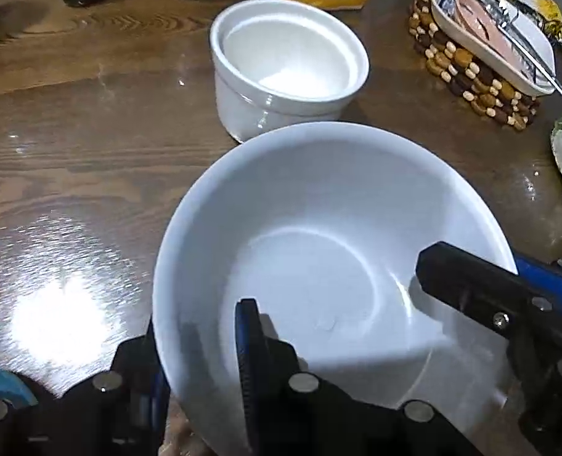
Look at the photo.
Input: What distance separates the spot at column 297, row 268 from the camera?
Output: Looks like 14.5 cm.
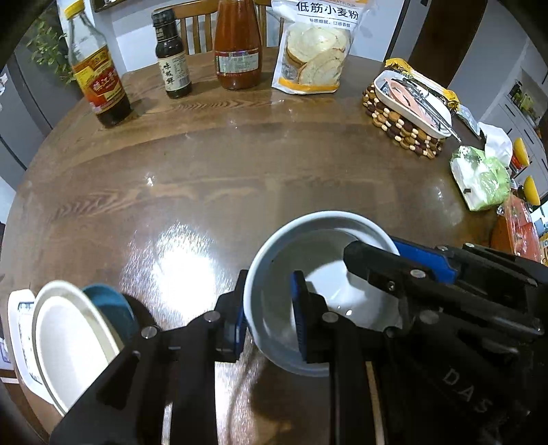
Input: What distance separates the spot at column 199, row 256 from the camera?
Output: Looks like 17.2 cm.
